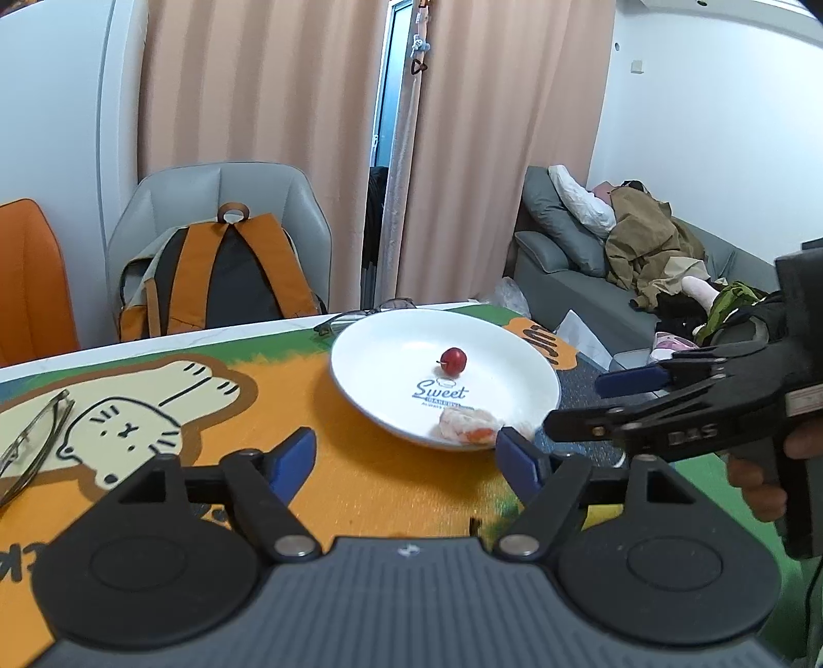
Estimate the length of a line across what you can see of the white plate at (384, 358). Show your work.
Actual size ≈ 19.5 cm
Opposite edges: (330, 356), (558, 403)
Size in pixels = sqrt((558 - 330)^2 + (403 - 356)^2) = 233 px
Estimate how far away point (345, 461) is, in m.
0.27
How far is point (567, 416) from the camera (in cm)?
19.2
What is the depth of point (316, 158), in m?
1.31
